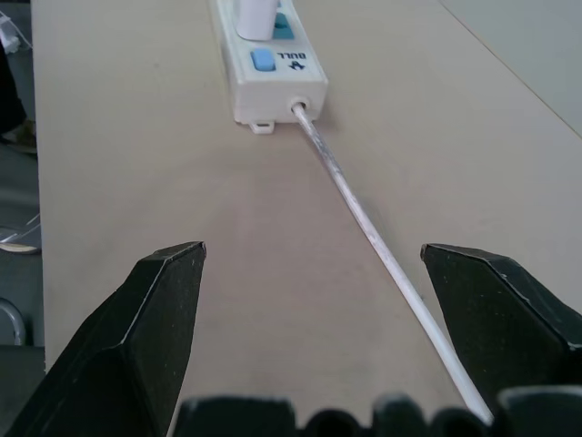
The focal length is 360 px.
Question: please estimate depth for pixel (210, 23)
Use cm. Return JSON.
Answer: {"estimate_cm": 32.0}

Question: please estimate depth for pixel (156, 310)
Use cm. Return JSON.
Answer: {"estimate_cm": 6.7}

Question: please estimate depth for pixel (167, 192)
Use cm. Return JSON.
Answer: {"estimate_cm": 21.2}

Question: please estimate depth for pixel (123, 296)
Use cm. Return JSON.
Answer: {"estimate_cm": 6.6}

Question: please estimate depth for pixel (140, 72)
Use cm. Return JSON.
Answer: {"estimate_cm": 26.6}

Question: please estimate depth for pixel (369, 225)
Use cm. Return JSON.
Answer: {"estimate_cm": 21.3}

